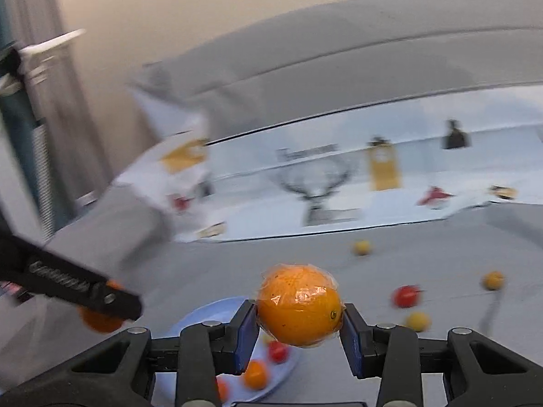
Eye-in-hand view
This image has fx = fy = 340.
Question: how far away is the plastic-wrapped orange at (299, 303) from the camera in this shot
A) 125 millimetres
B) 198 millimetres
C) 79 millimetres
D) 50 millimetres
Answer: A

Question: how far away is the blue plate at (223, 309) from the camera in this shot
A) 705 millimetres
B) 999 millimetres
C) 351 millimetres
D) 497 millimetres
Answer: D

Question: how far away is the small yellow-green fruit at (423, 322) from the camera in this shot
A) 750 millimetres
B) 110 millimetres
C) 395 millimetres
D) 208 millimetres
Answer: C

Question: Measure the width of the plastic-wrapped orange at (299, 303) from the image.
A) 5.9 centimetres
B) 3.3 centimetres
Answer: B

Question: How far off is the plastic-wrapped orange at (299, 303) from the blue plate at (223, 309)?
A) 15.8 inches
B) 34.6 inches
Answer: A

